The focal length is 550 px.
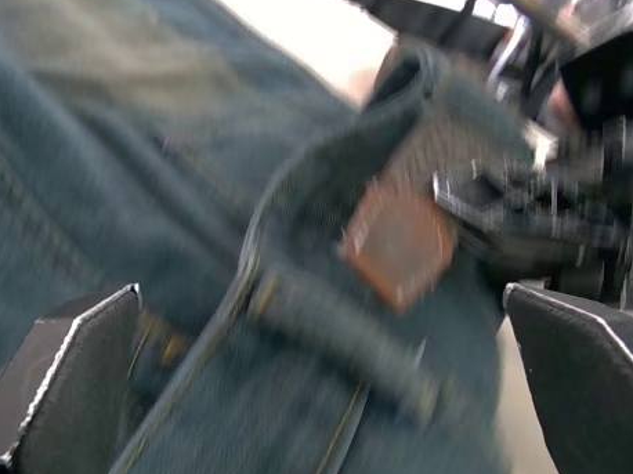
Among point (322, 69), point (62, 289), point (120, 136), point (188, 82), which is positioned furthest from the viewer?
point (322, 69)

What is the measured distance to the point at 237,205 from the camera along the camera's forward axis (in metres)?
0.223

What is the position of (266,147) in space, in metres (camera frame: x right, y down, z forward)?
(-0.025, -0.045, 0.272)

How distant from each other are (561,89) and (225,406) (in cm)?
20.5

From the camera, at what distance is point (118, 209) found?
17.6 centimetres

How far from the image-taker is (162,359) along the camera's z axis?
0.155m

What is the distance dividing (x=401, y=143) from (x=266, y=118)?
0.127 metres

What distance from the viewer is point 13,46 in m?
0.222

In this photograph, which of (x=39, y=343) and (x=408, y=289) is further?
(x=408, y=289)

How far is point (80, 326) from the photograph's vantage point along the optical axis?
0.244 feet

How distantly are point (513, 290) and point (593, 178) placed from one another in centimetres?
11.4

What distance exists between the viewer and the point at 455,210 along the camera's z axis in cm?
17.9

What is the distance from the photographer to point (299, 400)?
0.151 m

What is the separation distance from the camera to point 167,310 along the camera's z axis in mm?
166

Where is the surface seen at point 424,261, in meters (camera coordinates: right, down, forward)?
(0.034, 0.008, 0.175)

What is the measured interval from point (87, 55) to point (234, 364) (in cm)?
17.7

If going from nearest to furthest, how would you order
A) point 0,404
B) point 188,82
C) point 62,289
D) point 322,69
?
point 0,404 < point 62,289 < point 188,82 < point 322,69

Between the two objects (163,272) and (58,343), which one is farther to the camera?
(163,272)

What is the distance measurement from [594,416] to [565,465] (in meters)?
0.012

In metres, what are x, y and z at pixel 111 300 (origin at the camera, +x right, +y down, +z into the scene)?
(-0.034, 0.010, 0.087)

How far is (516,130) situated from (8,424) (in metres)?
0.186

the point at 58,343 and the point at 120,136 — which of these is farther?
the point at 120,136

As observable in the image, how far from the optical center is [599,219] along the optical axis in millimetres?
195
